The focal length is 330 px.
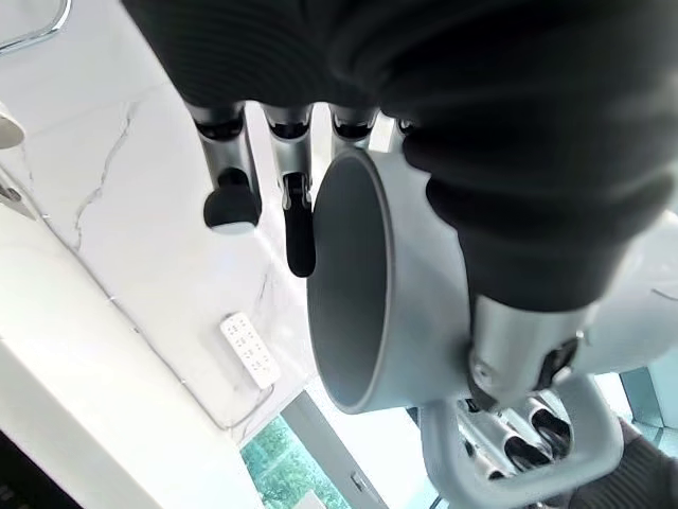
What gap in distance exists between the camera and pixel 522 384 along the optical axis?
3.29 inches

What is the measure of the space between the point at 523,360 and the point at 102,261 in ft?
2.770

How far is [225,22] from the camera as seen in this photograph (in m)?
0.062

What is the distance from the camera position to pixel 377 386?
0.095m

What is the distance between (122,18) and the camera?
2.366ft

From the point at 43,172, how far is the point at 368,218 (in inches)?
32.65

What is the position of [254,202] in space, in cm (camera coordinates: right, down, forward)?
(-3.3, -2.7, 12.2)

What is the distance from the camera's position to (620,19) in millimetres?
36

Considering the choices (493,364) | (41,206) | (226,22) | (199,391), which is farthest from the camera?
(199,391)

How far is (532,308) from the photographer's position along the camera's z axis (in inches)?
2.57

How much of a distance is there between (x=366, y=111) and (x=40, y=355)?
0.328m

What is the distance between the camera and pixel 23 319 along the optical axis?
0.950 feet

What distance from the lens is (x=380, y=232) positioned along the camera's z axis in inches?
5.48

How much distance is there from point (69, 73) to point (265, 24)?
3.002 feet

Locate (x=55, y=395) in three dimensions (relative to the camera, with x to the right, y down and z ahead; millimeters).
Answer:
(-223, 94, 252)

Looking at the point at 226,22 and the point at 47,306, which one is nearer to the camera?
the point at 226,22

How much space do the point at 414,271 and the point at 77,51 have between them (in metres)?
0.956

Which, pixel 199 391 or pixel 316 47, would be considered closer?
pixel 316 47

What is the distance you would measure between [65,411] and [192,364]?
1.845 ft

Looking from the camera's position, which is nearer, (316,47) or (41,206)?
(316,47)

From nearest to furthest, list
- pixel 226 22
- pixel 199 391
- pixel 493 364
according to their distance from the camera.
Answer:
pixel 226 22
pixel 493 364
pixel 199 391

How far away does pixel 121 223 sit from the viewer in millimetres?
723

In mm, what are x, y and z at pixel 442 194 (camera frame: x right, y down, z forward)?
(19, -15, 63)
